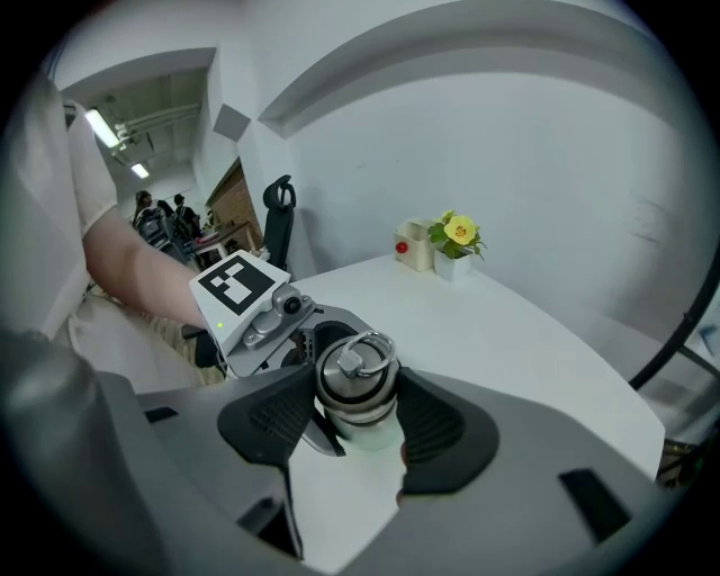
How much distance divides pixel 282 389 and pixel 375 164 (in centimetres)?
79.7

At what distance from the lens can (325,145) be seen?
71.0 centimetres

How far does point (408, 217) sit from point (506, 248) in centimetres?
39.2

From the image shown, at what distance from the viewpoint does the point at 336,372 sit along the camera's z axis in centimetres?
9.0

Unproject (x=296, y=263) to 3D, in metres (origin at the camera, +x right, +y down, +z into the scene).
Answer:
(-0.481, -0.168, 1.231)

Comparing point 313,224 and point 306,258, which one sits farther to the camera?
point 306,258

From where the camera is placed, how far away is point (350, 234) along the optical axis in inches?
37.01

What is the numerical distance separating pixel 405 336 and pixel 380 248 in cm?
64.4

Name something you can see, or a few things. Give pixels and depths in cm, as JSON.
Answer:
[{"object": "lid", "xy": [357, 381], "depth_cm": 8.8}, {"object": "yellow flower", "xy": [460, 227], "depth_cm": 29.2}]

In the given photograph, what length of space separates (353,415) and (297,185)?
1251 millimetres

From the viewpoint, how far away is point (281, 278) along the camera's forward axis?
0.520 ft

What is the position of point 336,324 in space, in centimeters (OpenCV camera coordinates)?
(-2.4, 4.0, 17.2)

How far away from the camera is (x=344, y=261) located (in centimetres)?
110.6

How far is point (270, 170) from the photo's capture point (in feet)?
2.866

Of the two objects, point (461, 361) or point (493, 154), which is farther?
point (493, 154)

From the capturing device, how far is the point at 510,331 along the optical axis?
23.8cm

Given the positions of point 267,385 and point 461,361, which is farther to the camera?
point 461,361

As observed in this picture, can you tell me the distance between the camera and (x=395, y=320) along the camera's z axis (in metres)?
0.308
